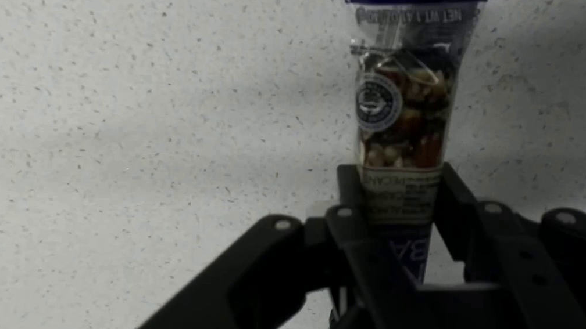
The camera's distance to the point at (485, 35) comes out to 8 inches.
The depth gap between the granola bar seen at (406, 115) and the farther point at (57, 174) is 6 inches.
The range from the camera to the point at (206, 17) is 9 inches.
